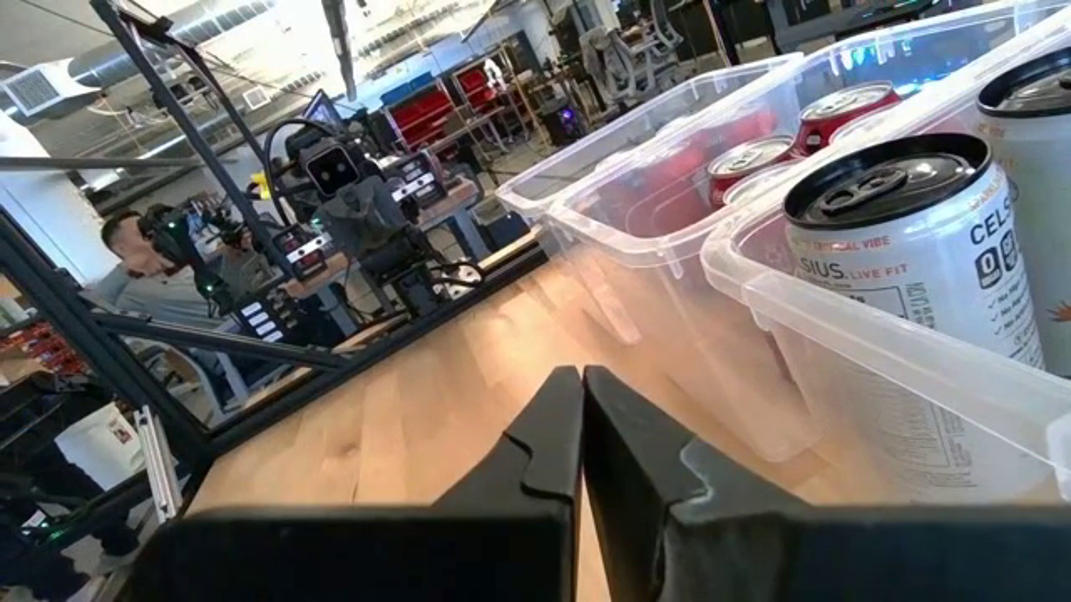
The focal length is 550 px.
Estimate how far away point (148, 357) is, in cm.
75.9
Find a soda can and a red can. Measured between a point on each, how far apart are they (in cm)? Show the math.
Soda can: pixel (1024, 101), depth ≈ 19.8 cm
Red can: pixel (760, 153), depth ≈ 36.5 cm
Difference across the image ≈ 3.9 cm
Depth difference = 36.5 - 19.8 = 16.7 cm
Distance = sqrt(difference across the image^2 + depth difference^2) = sqrt(3.9^2 + 16.7^2) = 17.1 cm
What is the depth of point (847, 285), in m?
0.195
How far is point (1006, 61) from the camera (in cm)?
25.0
